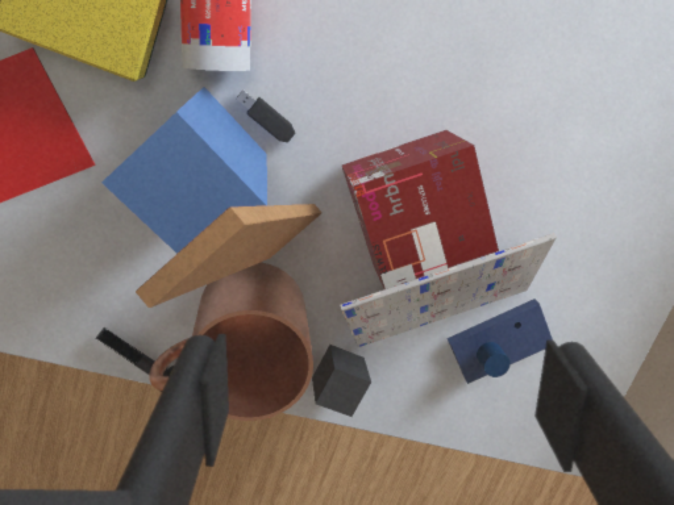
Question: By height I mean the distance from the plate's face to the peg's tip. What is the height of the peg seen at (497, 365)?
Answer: 0.8 in

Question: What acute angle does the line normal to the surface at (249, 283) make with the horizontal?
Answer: 0°

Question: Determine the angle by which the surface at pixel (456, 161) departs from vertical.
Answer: 90°

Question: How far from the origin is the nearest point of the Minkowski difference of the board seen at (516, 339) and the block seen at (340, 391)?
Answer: 2.9 in

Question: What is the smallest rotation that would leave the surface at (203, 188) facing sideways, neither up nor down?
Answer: 90°

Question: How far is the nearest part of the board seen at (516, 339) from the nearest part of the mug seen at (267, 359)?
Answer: 4.9 in

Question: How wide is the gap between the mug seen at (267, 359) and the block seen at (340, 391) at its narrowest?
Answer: 1.1 in

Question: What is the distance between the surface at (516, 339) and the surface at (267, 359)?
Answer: 8.4 in

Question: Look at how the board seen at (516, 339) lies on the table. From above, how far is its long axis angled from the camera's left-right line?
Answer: 24°

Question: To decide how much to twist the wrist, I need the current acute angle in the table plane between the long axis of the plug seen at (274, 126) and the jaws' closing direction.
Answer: 40°

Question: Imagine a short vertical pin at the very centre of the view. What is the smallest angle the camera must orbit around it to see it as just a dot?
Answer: 21°

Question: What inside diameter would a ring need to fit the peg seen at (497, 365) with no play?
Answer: 0.9 in

